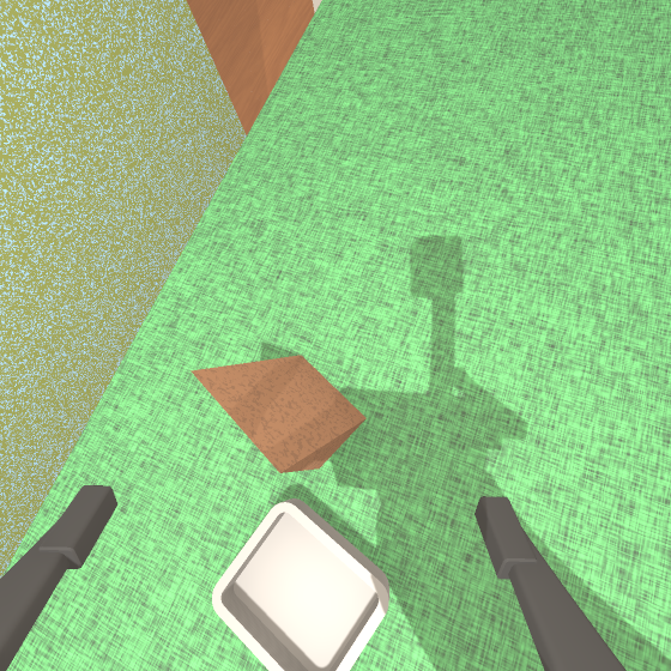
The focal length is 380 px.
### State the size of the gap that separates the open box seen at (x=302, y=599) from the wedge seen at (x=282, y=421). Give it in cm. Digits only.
2.7

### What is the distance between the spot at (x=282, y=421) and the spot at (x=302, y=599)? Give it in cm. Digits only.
13.8

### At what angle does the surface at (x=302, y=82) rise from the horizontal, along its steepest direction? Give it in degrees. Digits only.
0

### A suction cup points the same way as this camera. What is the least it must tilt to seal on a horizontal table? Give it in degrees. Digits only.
20

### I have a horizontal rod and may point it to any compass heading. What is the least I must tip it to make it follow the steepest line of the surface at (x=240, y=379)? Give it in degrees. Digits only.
64

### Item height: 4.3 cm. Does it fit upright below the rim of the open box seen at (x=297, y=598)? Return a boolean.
False

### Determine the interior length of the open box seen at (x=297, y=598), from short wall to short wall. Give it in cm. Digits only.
8.5

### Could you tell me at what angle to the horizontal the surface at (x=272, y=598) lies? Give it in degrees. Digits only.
0

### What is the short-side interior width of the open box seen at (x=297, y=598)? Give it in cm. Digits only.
7.1

